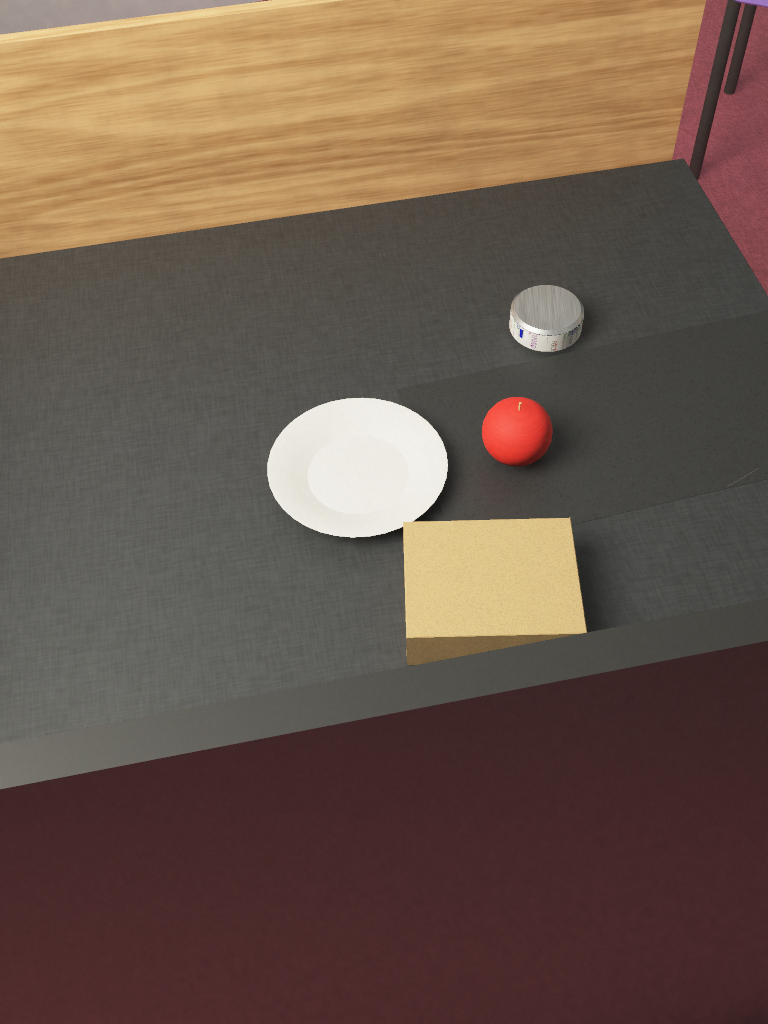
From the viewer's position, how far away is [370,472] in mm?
1172

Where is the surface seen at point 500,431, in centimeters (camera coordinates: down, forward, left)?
(-8.3, 113.2, -12.0)

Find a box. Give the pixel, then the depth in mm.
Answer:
(488,585), 1026 mm

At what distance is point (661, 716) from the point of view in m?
0.506

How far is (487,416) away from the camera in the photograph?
3.783ft

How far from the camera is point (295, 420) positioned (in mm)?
1199

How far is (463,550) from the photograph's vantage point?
3.446ft

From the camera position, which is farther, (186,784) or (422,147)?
(422,147)

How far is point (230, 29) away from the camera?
4.223 ft

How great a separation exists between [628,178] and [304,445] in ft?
2.061

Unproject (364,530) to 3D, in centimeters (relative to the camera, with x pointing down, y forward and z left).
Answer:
(1.9, 111.0, 2.0)

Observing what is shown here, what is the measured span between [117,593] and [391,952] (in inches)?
19.86

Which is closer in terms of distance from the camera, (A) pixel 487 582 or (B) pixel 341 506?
(A) pixel 487 582

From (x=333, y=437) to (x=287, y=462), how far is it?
2.49 inches

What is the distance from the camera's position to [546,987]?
88.7 cm

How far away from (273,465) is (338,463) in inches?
2.78

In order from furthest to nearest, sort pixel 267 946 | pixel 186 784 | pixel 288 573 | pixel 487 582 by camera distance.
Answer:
1. pixel 288 573
2. pixel 487 582
3. pixel 267 946
4. pixel 186 784

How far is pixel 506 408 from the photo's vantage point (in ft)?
3.735
